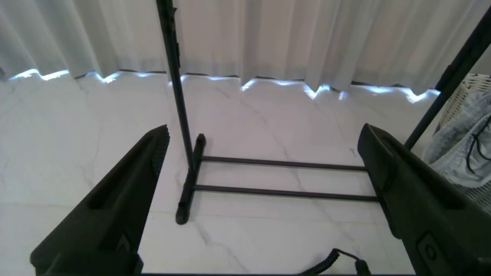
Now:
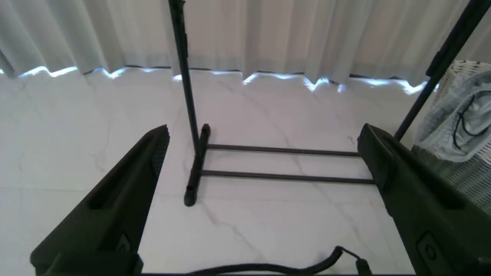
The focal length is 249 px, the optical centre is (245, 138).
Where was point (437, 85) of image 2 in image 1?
[448, 100]
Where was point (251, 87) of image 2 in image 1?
[249, 93]
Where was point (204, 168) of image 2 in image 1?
[198, 182]
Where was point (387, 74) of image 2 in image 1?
[390, 82]
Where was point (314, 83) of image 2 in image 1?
[314, 90]
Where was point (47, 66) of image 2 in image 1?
[38, 69]
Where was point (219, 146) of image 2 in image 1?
[215, 158]
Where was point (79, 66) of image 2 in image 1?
[71, 70]
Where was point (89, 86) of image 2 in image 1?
[81, 91]
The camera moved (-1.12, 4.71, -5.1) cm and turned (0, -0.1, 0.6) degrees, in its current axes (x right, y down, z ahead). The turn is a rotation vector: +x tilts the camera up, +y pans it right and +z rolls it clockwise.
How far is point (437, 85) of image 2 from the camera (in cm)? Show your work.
Match in image 1: (448, 100)
Lens distortion: small
With the camera's turn undone = (448, 100) rotated by (0, 0.1, -0.6) degrees = (448, 98)
Shift in y = 98 - 85 = 13 px
Pixels from centre = 98 - 138 = -40 px
Depth = (focal length * move down - pixels from centre * move ahead) / shift = (249 * 4.71 - (-40) * (-5.1)) / 13 = (1172.79 - 204) / 13 = 968.79 / 13 = 74.5 cm
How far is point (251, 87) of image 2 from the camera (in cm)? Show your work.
Match in image 1: (249, 93)
Lens distortion: small
With the camera's turn undone = (249, 93) rotated by (0, 0.1, -0.6) degrees = (249, 93)
Shift in y = 93 - 87 = 6 px, too small to triangulate
Depth ~ 143.1 cm
